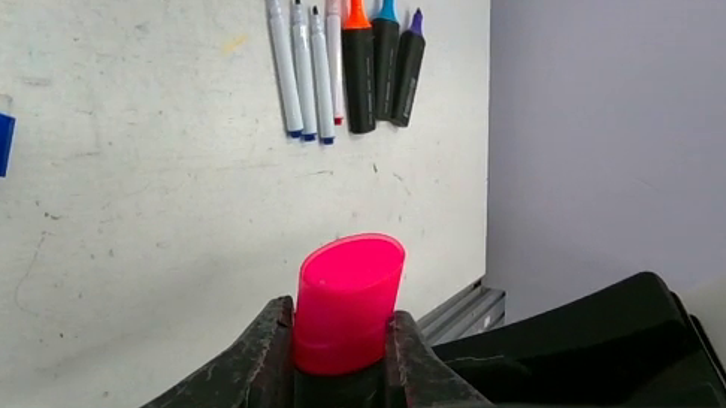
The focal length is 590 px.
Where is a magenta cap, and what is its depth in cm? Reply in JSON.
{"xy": [348, 289], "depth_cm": 13.3}
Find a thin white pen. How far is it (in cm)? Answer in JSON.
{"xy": [318, 42], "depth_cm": 37.9}
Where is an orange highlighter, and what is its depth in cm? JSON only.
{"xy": [357, 35], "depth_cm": 40.4}
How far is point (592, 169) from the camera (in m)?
0.693
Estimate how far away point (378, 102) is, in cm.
44.6
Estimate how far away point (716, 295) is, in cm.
18.8
